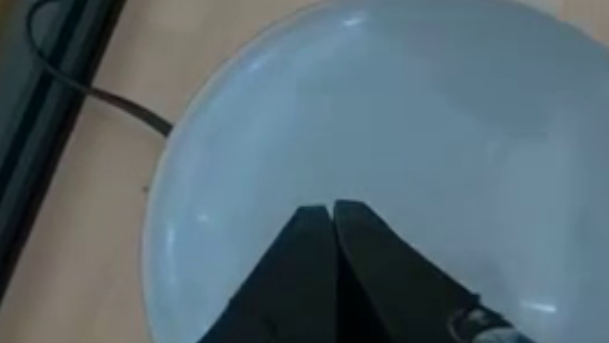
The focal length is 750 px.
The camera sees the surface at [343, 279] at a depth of 0.086 m.
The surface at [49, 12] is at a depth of 0.325 m.
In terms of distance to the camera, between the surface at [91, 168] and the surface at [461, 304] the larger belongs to the surface at [91, 168].
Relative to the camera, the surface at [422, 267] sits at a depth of 0.086 m.
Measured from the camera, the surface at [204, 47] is 0.319 m away.
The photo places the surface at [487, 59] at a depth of 0.127 m.
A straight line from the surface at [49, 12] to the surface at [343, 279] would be 0.280 m long.
